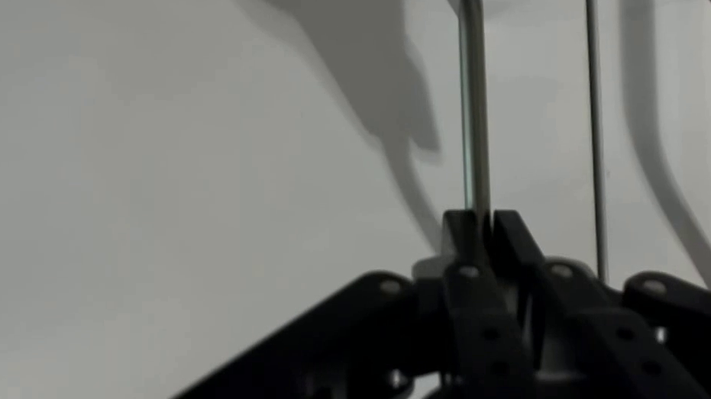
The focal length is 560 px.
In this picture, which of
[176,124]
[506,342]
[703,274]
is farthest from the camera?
[176,124]

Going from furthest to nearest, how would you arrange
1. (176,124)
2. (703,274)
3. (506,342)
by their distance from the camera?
(176,124)
(703,274)
(506,342)

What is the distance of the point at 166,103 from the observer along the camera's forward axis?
21.8 cm

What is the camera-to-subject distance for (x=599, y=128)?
0.193 meters

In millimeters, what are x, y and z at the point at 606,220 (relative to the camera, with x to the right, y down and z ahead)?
(88, 7, 193)

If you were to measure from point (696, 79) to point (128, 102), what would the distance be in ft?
0.682

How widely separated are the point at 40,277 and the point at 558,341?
0.667 ft

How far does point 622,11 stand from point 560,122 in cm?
4.4

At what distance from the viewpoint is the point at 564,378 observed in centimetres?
9.6

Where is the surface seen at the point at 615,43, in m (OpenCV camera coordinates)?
(0.091, -0.054, 0.191)

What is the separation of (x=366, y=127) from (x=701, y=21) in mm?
121

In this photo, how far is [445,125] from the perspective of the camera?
0.201 metres

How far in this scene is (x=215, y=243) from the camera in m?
0.217

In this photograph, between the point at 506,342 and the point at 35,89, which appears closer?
the point at 506,342

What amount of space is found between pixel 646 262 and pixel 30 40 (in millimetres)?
248

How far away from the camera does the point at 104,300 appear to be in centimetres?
22.4

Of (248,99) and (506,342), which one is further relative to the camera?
(248,99)

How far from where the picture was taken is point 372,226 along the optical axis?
0.207 meters

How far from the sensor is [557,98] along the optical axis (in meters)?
0.194

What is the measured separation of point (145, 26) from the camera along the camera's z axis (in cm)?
21.9

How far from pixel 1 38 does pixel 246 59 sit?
103 millimetres

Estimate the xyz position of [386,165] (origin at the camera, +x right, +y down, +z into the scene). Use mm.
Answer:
(11, -13, 205)

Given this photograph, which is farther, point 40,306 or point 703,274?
point 40,306
